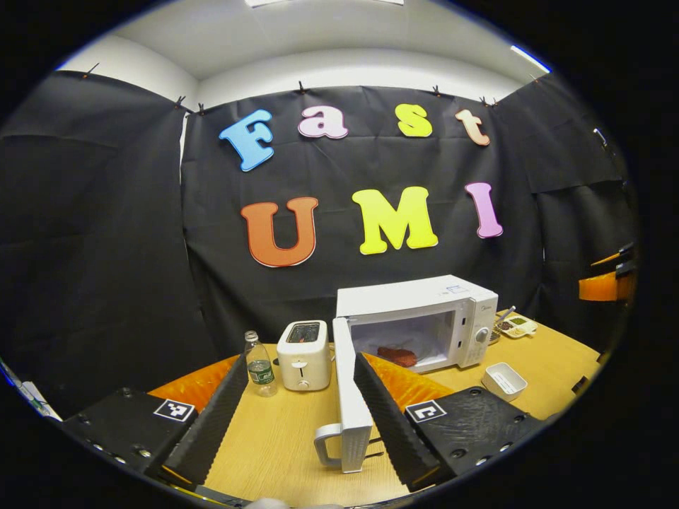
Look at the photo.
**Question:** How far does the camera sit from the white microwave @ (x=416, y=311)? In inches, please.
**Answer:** 18.0 in

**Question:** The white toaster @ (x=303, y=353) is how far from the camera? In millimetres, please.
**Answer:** 454 mm

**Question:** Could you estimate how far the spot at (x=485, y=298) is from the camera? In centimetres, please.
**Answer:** 43.9 cm

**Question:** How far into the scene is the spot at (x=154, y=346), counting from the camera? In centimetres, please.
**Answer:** 52.5 cm

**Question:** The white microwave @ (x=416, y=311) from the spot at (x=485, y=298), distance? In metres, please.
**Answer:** 0.177 m

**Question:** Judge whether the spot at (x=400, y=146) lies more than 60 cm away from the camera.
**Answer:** Yes

